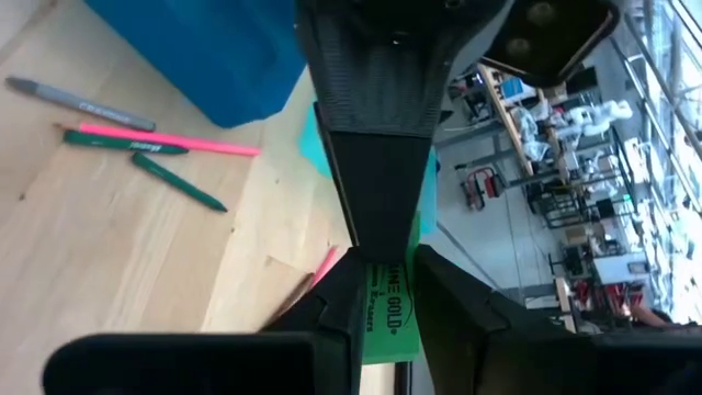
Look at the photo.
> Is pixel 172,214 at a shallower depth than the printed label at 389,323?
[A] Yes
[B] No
B
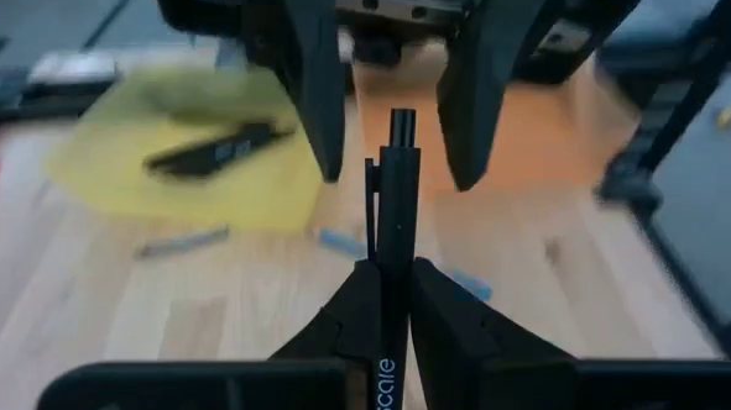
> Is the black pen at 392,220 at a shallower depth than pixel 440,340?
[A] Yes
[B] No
B
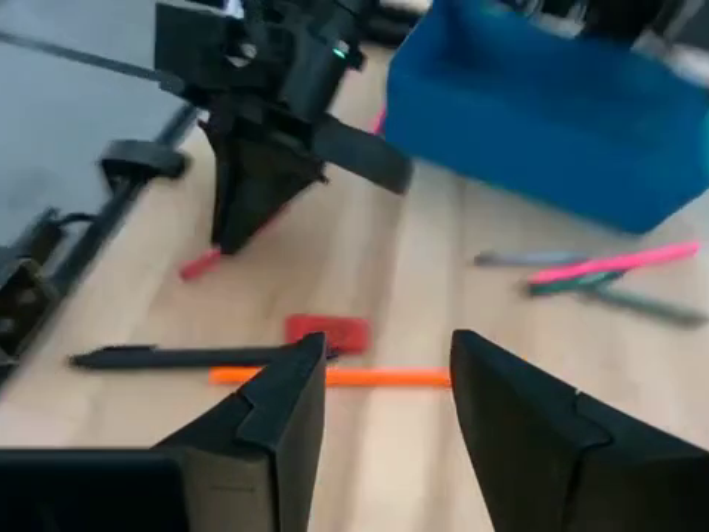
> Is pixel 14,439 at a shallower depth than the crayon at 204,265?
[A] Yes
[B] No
A
